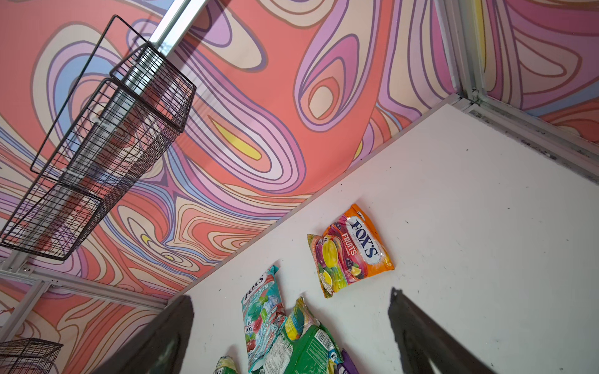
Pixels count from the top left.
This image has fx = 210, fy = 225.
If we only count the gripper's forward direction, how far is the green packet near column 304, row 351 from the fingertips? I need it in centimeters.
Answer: Only counting the approach direction, the green packet near column 304, row 351 is forward of the fingertip plane by 13.9 cm.
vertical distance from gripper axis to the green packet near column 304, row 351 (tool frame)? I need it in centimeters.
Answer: According to the wrist camera, the green packet near column 304, row 351 sits relative to the claw's center line at 31.0 cm down.
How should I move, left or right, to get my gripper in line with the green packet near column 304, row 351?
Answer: The lateral correction needed for the green packet near column 304, row 351 is to the right.
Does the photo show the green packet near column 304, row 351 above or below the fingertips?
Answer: The green packet near column 304, row 351 appears below the fingertips in the photo.
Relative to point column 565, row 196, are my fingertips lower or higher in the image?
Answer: The fingertips are lower in the image.
